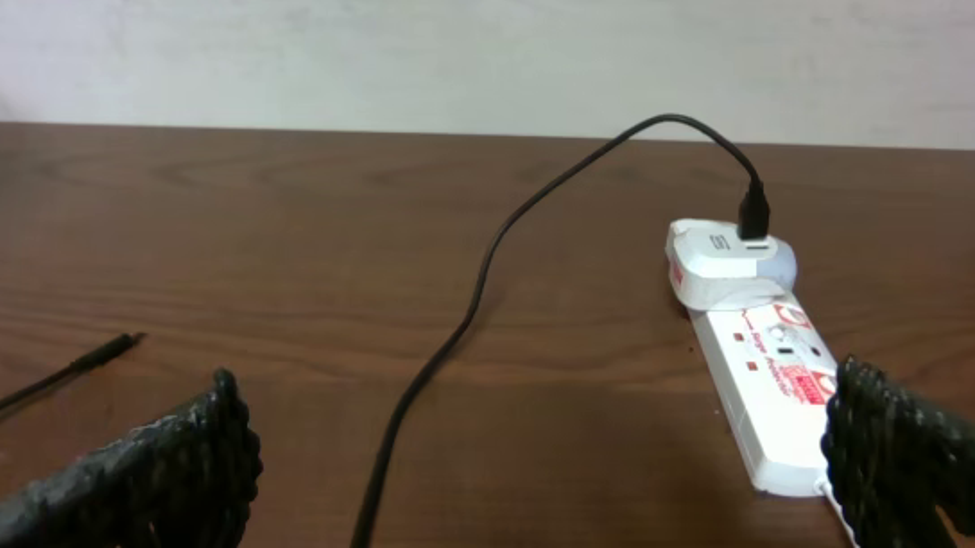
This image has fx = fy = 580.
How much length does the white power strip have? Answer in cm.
15.6 cm
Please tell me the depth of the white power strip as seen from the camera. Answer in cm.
28.9 cm
